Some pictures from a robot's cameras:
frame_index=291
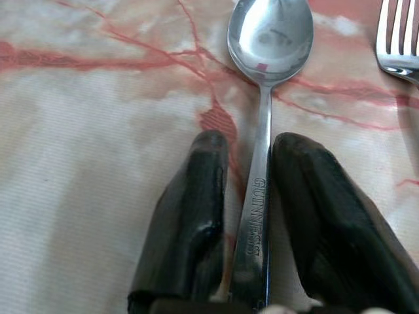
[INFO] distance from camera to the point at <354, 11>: 0.14 metres
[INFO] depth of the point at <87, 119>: 0.11 metres
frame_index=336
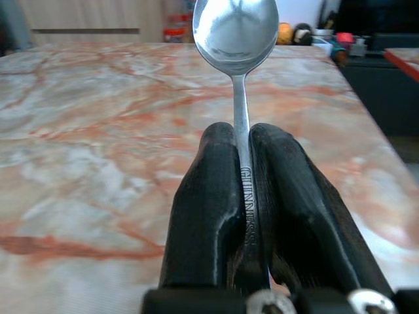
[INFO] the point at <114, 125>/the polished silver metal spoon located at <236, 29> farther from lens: the point at <114, 125>
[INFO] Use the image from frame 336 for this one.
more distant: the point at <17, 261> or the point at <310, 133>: the point at <310, 133>
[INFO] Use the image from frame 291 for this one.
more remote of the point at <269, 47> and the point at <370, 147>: the point at <269, 47>
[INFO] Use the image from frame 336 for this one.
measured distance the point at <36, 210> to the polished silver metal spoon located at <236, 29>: 0.21 metres
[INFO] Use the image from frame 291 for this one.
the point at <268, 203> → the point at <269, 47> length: 0.08 metres
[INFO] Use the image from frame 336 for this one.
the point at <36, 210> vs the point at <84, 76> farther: the point at <84, 76>
